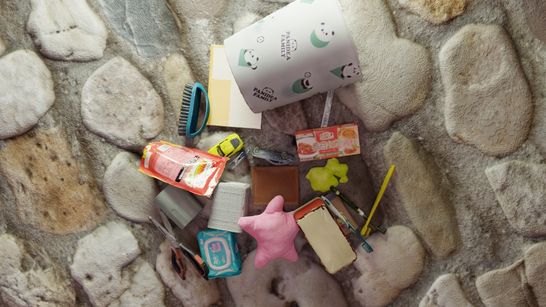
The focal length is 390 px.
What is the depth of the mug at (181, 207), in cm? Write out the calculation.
Edges: (163, 189), (194, 218)
Real size parallel to the image plane ≈ 10.9 cm
Apparent size = √((194 − 163)² + (218 − 189)²) = 42 px
Distance from the camera = focal length × real size ÷ apparent size = 390 × 10.9 ÷ 42 = 101.2 cm
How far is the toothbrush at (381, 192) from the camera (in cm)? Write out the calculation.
Edges: (394, 165), (363, 236)
Real size parallel to the image plane ≈ 19.1 cm
Apparent size = √((394 − 363)² + (236 − 165)²) = 77 px
Distance from the camera = focal length × real size ÷ apparent size = 390 × 19.1 ÷ 77 = 96.7 cm
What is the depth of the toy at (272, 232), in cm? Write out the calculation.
Edges: (271, 200), (295, 261)
Real size parallel to the image plane ≈ 16.5 cm
Apparent size = √((295 − 271)² + (261 − 200)²) = 66 px
Distance from the camera = focal length × real size ÷ apparent size = 390 × 16.5 ÷ 66 = 97.5 cm
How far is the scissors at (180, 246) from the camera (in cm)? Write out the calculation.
Edges: (154, 218), (201, 276)
Real size parallel to the image plane ≈ 19.1 cm
Apparent size = √((201 − 154)² + (276 − 218)²) = 75 px
Distance from the camera = focal length × real size ÷ apparent size = 390 × 19.1 ÷ 75 = 99.3 cm
